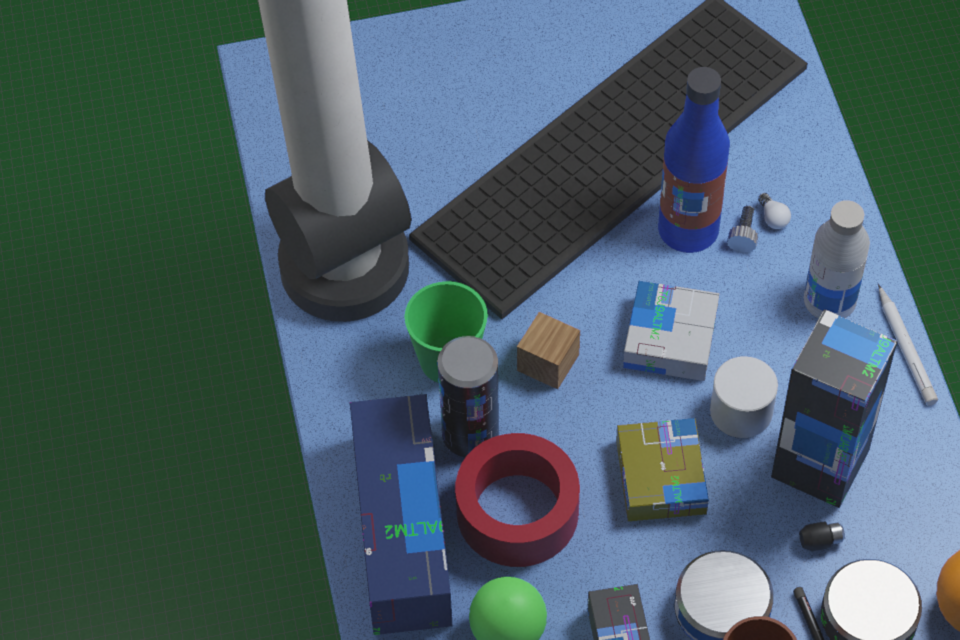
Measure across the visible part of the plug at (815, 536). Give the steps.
True span ≈ 4.0 cm
Endpoints: (800, 539), (844, 531)
Apparent span = √((844 − 800)² + (539 − 531)²) = 45 px
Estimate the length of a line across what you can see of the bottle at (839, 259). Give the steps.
True span ≈ 4.9 cm
Endpoints: (811, 254), (864, 265)
Apparent span = √((864 − 811)² + (265 − 254)²) = 54 px
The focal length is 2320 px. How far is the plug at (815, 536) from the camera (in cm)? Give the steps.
Distance from the camera = focal length × true span ÷ apparent span = 2320 × 4.0 ÷ 45 = 206.2 cm
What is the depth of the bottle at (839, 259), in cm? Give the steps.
Distance from the camera = focal length × true span ÷ apparent span = 2320 × 4.9 ÷ 54 = 210.5 cm
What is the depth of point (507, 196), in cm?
227.4
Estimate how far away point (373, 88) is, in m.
2.37
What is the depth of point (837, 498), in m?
2.09
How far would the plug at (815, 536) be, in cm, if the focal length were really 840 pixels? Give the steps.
Distance from the camera = focal length × true span ÷ apparent span = 840 × 4.0 ÷ 45 = 74.7 cm
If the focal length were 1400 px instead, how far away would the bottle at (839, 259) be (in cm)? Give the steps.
Distance from the camera = focal length × true span ÷ apparent span = 1400 × 4.9 ÷ 54 = 127.0 cm
